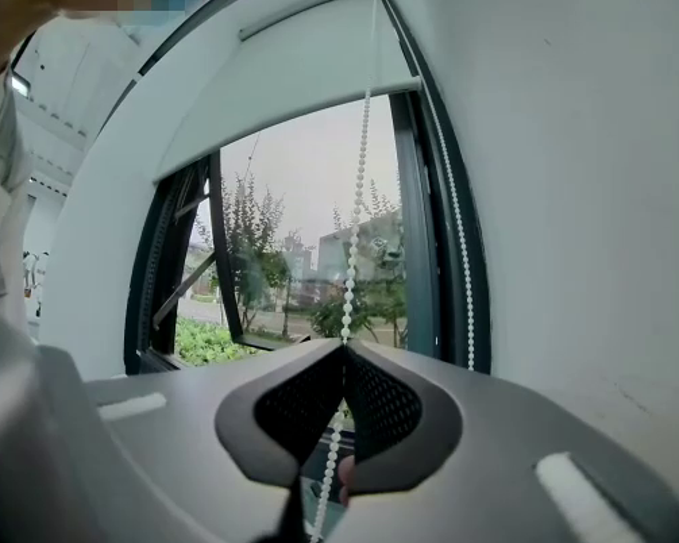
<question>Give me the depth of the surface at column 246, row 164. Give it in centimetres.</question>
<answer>58.1 centimetres</answer>
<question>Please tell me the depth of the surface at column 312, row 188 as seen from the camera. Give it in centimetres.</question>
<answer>53.6 centimetres</answer>
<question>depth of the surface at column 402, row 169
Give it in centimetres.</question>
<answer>25.9 centimetres</answer>
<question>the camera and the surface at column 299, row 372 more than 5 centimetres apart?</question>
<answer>yep</answer>
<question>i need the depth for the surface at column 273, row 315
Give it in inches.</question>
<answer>26.2 inches</answer>
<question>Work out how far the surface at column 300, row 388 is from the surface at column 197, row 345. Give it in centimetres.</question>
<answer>102.5 centimetres</answer>
